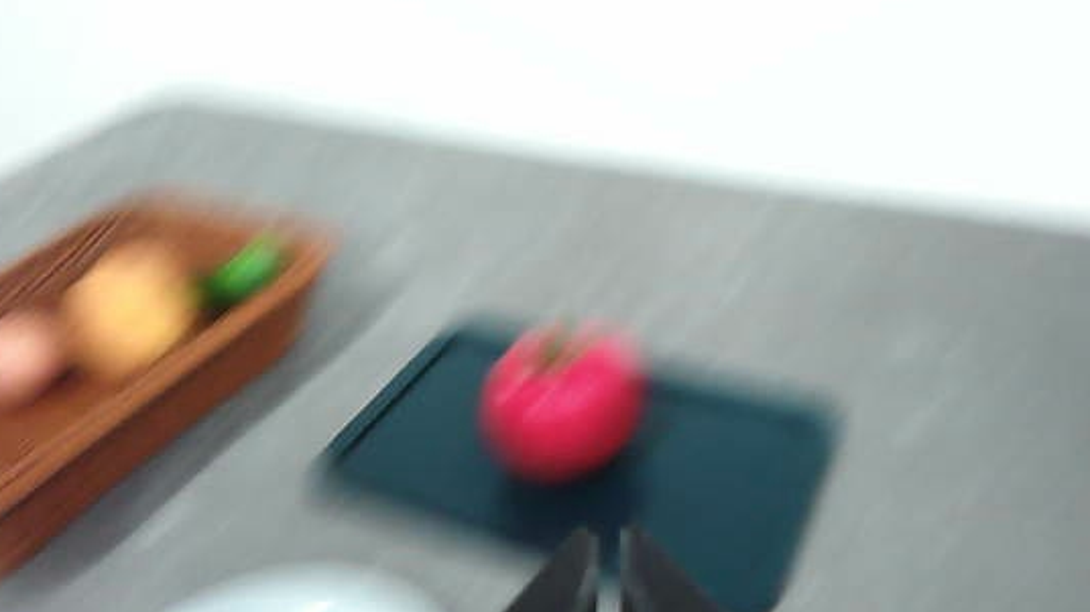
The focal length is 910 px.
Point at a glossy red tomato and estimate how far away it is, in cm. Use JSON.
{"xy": [562, 397], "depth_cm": 46.4}
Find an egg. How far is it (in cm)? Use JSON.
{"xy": [11, 362], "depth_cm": 54.6}
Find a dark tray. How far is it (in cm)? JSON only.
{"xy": [720, 472], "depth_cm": 49.8}
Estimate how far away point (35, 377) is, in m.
0.552
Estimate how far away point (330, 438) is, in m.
0.542
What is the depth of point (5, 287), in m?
0.586
